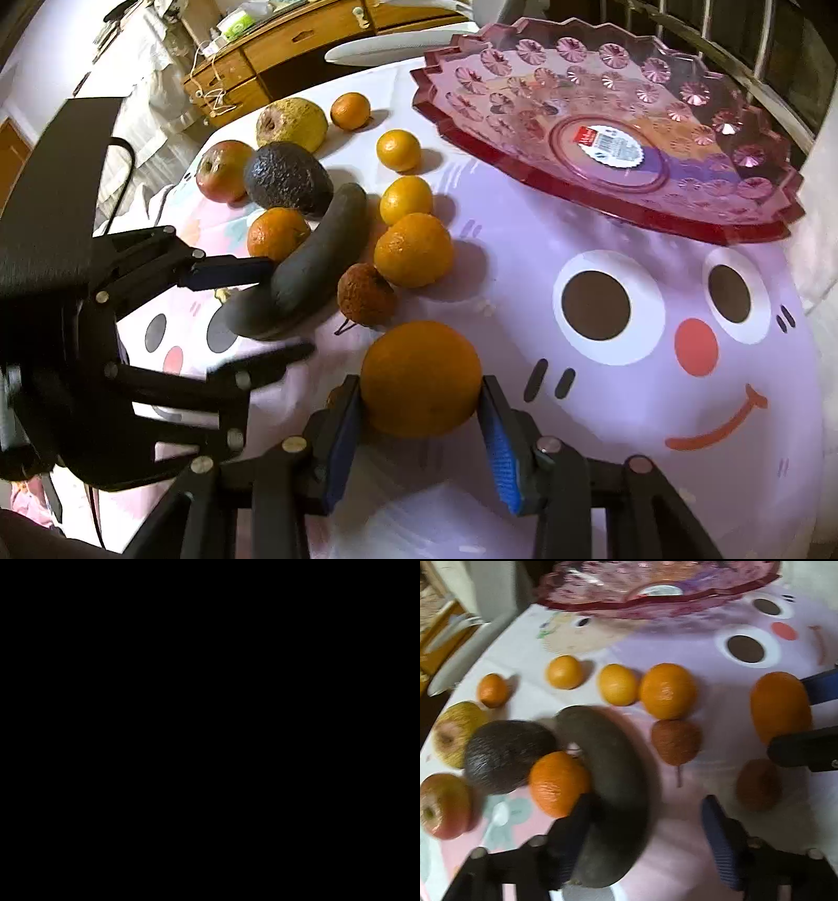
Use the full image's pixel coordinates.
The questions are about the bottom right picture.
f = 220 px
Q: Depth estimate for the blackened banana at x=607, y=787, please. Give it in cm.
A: Maybe 12.0 centimeters.
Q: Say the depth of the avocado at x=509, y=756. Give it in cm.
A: I'd say 13.1 centimeters.
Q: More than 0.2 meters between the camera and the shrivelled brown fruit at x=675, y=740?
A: no
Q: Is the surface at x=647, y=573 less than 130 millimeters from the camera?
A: no
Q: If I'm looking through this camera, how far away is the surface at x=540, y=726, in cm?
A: About 16.0 centimeters.
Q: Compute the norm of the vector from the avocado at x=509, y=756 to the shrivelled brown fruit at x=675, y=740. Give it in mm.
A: Roughly 109 millimeters in a straight line.
